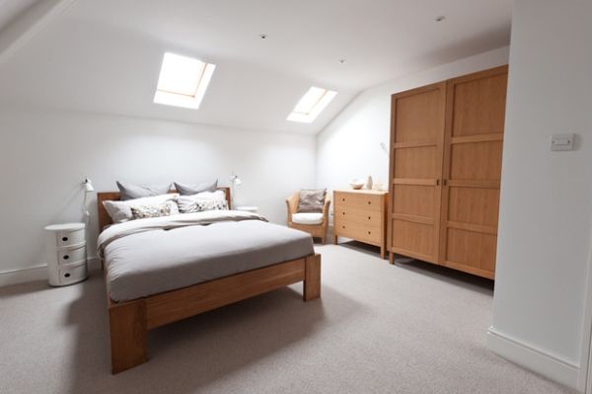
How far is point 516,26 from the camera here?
160cm

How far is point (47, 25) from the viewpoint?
7.34 feet

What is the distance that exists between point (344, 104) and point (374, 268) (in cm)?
271

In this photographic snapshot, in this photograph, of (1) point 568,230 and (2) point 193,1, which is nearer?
(1) point 568,230

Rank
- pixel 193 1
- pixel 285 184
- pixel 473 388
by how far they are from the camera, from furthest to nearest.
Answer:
pixel 285 184 > pixel 193 1 > pixel 473 388

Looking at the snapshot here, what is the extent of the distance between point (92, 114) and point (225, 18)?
6.74 ft

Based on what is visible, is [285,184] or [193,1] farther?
[285,184]

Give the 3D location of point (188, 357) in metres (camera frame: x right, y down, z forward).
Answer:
(-0.65, 0.98, 1.70)

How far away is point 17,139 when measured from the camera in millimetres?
2834

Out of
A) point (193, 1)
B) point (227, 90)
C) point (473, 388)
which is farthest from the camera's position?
point (227, 90)

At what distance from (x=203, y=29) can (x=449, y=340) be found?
124 inches

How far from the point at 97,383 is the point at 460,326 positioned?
232 centimetres

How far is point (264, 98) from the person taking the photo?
3914 millimetres

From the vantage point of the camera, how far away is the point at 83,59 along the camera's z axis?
2633mm

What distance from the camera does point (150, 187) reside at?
11.5 feet

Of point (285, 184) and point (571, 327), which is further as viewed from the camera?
point (285, 184)

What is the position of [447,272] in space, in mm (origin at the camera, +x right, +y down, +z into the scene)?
(1695, 839, 3109)

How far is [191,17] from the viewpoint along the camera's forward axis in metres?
2.31

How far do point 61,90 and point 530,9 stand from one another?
394 cm

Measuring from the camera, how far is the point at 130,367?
5.25ft

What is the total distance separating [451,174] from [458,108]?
0.62 metres

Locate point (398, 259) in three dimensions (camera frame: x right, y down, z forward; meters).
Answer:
(1.30, 0.79, 3.53)

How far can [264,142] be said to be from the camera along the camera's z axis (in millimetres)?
4684
